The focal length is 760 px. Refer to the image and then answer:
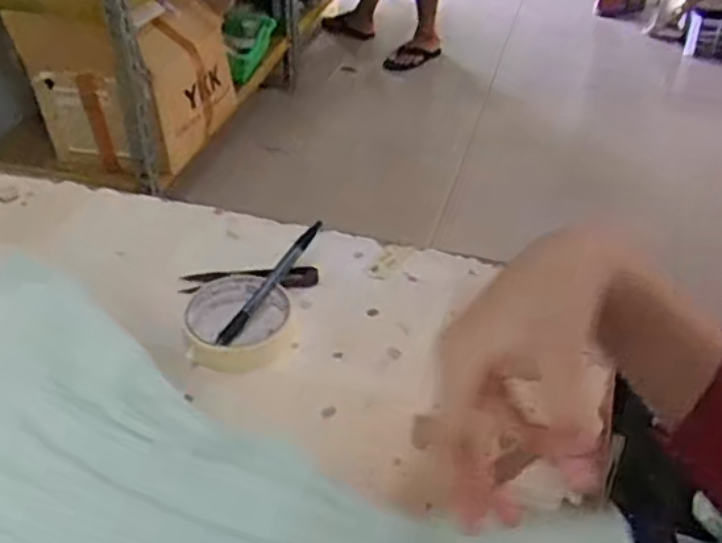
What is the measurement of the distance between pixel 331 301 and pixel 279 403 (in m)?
0.12

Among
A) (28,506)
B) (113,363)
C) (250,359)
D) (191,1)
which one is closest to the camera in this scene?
(28,506)

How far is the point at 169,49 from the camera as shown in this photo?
5.729 feet

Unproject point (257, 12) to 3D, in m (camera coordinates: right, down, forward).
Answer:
(-0.321, -0.803, 2.343)

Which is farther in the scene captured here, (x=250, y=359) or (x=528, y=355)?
(x=250, y=359)

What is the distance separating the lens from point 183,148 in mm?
1757

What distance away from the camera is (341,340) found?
0.60 m

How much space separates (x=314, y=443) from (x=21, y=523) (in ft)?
0.63

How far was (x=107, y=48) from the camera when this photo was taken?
5.232 feet

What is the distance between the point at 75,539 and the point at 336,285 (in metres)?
0.31

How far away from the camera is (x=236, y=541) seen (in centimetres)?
41.4

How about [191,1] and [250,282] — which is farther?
[191,1]

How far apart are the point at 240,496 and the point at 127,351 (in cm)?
14.6

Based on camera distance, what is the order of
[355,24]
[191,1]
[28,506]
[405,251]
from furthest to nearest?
[355,24]
[191,1]
[405,251]
[28,506]

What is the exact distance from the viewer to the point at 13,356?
1.564 feet

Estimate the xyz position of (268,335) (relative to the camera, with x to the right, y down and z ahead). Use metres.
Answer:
(-0.073, 0.050, 0.595)

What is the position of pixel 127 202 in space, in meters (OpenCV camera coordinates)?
(-0.231, -0.068, 0.745)

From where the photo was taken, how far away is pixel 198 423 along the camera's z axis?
48.6 centimetres

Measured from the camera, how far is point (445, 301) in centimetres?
62.3

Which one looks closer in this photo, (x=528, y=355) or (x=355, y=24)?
(x=528, y=355)

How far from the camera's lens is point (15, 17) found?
159.0 cm

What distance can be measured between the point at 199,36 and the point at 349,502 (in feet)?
5.56

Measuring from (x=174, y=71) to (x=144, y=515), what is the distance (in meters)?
1.49
